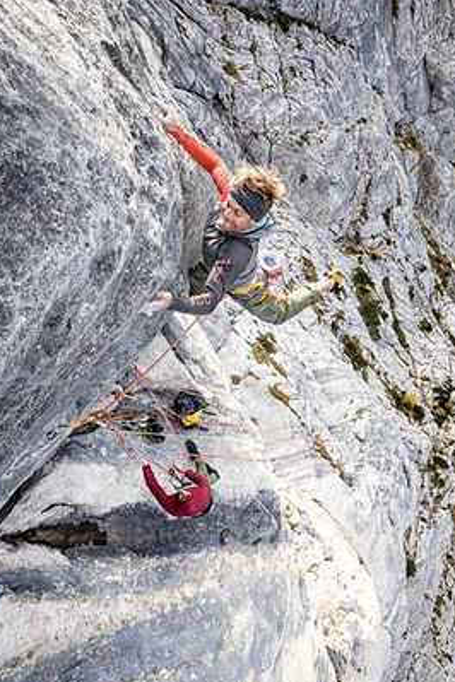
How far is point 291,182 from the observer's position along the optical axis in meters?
27.3

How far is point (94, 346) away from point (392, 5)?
147 feet

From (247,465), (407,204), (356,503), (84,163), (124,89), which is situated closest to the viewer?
(84,163)

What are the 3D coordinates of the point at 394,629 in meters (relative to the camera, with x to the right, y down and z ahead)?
(7.10, 12.27, 16.86)

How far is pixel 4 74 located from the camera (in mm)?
4116

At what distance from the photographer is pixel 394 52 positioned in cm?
4011

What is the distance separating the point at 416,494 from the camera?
20.0 m

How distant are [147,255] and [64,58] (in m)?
1.94

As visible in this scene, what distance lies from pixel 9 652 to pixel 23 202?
15.9 ft

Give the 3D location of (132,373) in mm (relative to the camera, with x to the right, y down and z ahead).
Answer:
(-1775, 687, 8581)

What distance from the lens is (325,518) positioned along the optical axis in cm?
1363

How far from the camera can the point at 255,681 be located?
683cm

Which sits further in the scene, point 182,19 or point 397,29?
point 397,29

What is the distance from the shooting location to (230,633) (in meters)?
6.73

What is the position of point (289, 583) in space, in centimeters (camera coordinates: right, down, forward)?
(134, 522, 879)

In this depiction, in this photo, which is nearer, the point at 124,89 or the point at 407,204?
the point at 124,89

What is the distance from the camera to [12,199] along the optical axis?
404cm

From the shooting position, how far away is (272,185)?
663 cm

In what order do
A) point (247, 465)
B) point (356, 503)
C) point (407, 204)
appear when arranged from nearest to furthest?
point (247, 465) → point (356, 503) → point (407, 204)

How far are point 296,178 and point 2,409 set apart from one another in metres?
25.5

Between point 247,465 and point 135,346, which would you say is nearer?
point 135,346

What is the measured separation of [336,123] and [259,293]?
24660mm

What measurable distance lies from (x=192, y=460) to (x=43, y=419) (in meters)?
3.42
